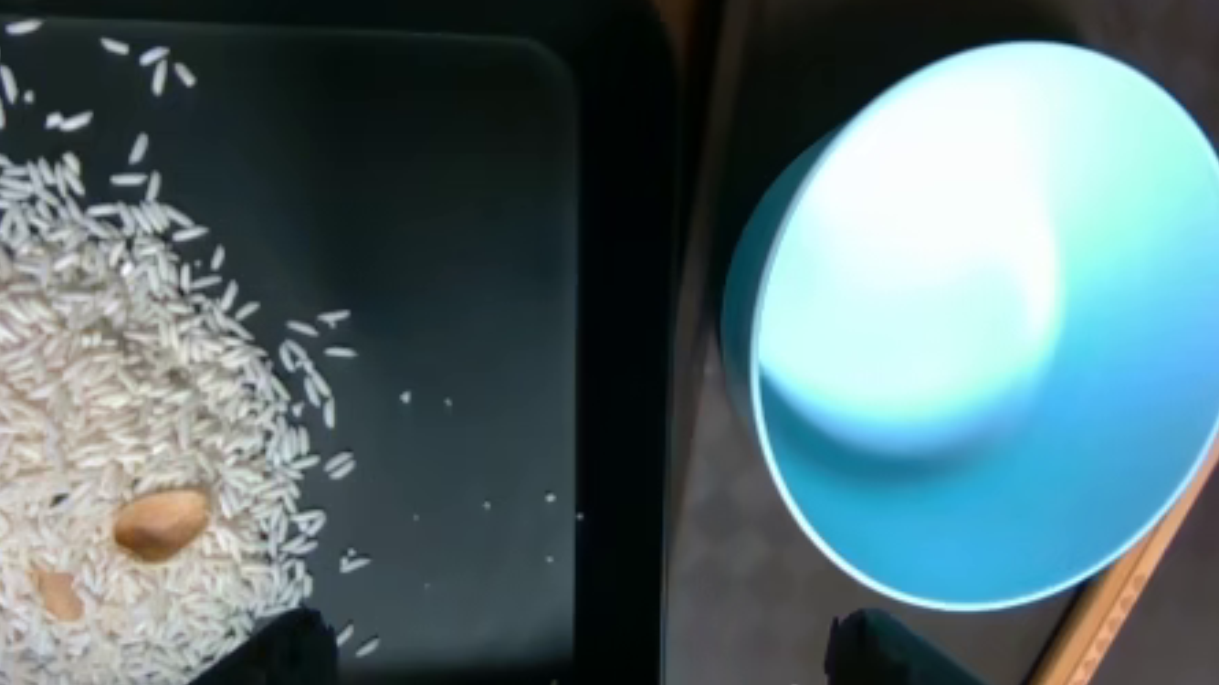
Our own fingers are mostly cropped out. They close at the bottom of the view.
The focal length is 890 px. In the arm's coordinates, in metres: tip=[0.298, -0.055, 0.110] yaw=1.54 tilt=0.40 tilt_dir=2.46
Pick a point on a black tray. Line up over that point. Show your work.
Black tray: pixel (417, 152)
Going straight down, the gripper lands at: (450, 417)
Gap right in the picture ≈ -0.006 m
Gap up in the picture ≈ 0.061 m
Picture right, in the arm's axes = (cos(yaw), sin(yaw)) = (cos(1.54), sin(1.54)) = (0.031, 1.000)
Picture up, in the arm's axes = (-sin(yaw), cos(yaw)) = (-1.000, 0.031)
Move = gap right × picture right + gap up × picture up = -0.006 × (0.031, 1.000) + 0.061 × (-1.000, 0.031) = (-0.061, -0.004) m
New position = tip + move = (0.298, -0.055) + (-0.061, -0.004) = (0.237, -0.059) m
Length of the move = √((-0.061)² + (-0.004)²) = 0.061 m
Lined up before moving (within 0.02 m)? 0.061 ≥ 0.02, so no
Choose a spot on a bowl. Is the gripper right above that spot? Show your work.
Bowl: pixel (984, 316)
Going straight down, the gripper lands at: (450, 417)
Gap right in the picture ≈ 0.139 m
Gap up in the picture ≈ 0.021 m
Picture right, in the arm's axes = (cos(yaw), sin(yaw)) = (cos(1.54), sin(1.54)) = (0.031, 1.000)
Picture up, in the arm's axes = (-sin(yaw), cos(yaw)) = (-1.000, 0.031)
Move = gap right × picture right + gap up × picture up = 0.139 × (0.031, 1.000) + 0.021 × (-1.000, 0.031) = (-0.017, 0.140) m
New position = tip + move = (0.298, -0.055) + (-0.017, 0.140) = (0.281, 0.085) m
Length of the move = √((-0.017)² + 0.140²) = 0.141 m
Lined up (within 0.02 m)? 0.141 ≥ 0.02, so no
